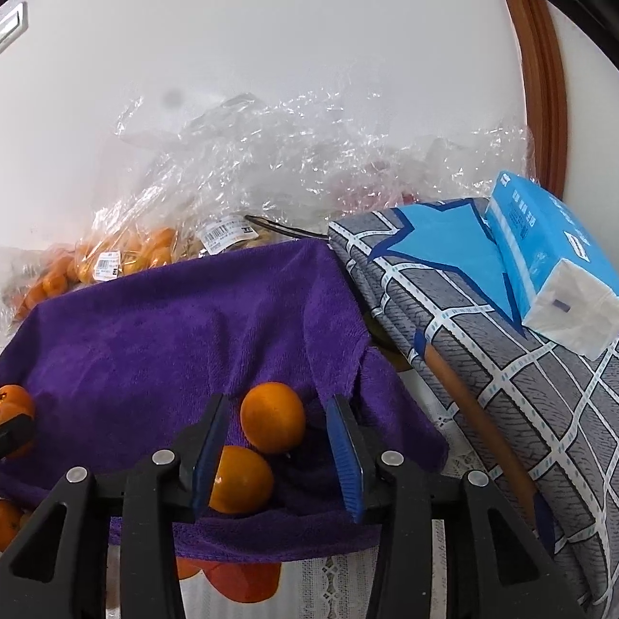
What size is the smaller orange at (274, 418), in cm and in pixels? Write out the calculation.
True size ≈ 3.1 cm
Edges: (240, 418), (305, 418)
Apparent size = 305 - 240 = 65 px
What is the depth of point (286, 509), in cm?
11.1
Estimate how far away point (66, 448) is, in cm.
15.7
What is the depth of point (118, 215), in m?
0.34
